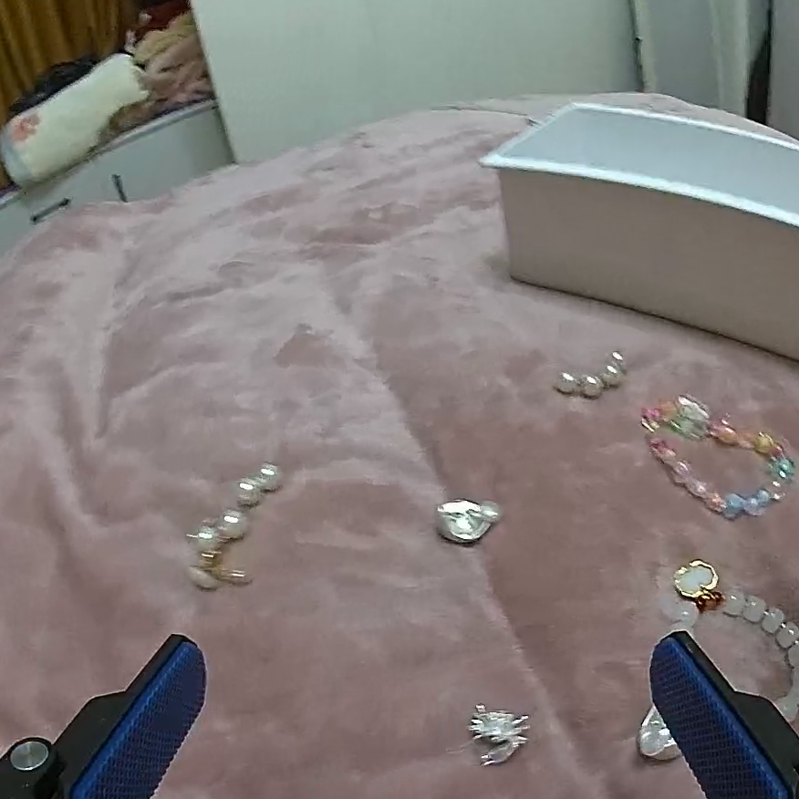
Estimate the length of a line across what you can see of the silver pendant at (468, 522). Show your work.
Real size: about 2.5 cm
Endpoints: (437, 520), (493, 525)
Apparent size = sqrt((493 - 437)^2 + (525 - 520)^2) = 56 px
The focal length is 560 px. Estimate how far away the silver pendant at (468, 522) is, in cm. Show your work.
Distance = focal length * real size / apparent size = 560 * 2.5 / 56 = 25.0 cm
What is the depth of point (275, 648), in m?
0.197
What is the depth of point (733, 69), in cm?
130.3
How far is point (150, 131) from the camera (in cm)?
117.4
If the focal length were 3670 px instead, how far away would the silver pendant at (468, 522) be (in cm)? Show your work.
Distance = focal length * real size / apparent size = 3670 * 2.5 / 56 = 163.8 cm
